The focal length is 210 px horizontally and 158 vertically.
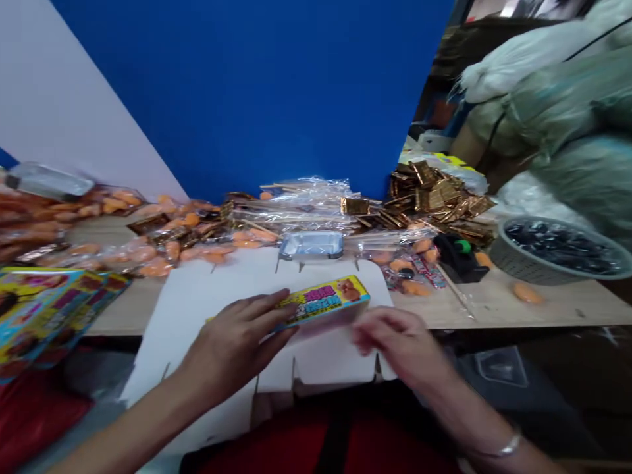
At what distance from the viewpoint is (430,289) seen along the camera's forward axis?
0.437 meters

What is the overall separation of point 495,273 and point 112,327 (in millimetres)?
833

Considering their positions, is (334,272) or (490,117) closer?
(334,272)

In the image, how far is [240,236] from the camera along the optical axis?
1.726 ft

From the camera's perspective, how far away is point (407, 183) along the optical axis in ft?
1.925

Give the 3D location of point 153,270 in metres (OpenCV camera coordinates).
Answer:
(-0.345, 0.096, 0.469)

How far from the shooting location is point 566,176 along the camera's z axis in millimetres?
659

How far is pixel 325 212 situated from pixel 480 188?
2.090ft

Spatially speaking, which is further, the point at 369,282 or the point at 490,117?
the point at 490,117

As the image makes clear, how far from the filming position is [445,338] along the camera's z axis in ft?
3.069

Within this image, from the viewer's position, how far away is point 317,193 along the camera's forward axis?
0.563 m

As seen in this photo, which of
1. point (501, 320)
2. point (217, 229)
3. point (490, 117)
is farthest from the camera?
point (490, 117)

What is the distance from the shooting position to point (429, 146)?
148.9cm

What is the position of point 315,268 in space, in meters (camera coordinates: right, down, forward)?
(0.001, 0.092, 0.463)

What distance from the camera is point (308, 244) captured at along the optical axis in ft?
1.601

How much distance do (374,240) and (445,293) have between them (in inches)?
8.70

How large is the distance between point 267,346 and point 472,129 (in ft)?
5.309

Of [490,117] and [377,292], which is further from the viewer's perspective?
[490,117]

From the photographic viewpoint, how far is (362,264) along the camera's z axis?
468 mm

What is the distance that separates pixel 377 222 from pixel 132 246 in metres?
0.598

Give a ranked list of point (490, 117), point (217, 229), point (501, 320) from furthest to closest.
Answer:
point (490, 117), point (217, 229), point (501, 320)

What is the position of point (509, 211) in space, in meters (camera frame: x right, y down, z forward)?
(0.587, -0.104, 0.586)

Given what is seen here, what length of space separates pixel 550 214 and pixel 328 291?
991 millimetres
